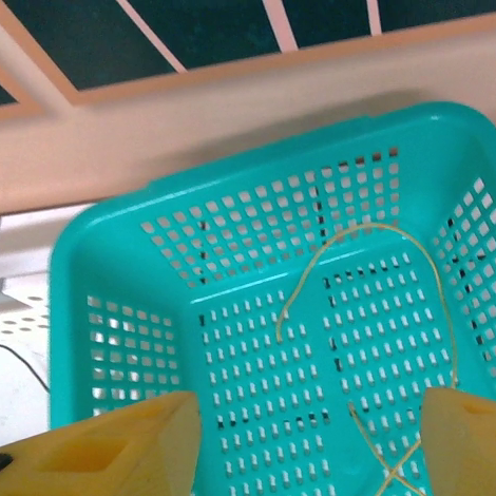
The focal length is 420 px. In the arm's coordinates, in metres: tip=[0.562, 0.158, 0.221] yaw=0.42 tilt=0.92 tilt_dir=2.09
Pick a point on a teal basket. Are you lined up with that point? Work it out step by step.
Teal basket: at (280, 222)
Going straight down, the gripper lands at: (350, 442)
Gap right in the image ≈ -0.035 m
Gap up in the image ≈ 0.134 m
Image right, in the arm's axes = (cos(yaw), sin(yaw)) = (cos(0.42), sin(0.42)) = (0.913, 0.408)
Image up, in the arm's axes = (-sin(yaw), cos(yaw)) = (-0.408, 0.913)
Move = gap right × image right + gap up × image up = -0.035 × (0.913, 0.408) + 0.134 × (-0.408, 0.913) = (-0.087, 0.108) m
Goal = tip + move = (0.562, 0.158) + (-0.087, 0.108) = (0.475, 0.266) m
Distance to move = √((-0.087)² + 0.108²) = 0.139 m
Lined up (within 0.02 m)? 0.139 ≥ 0.02, so no
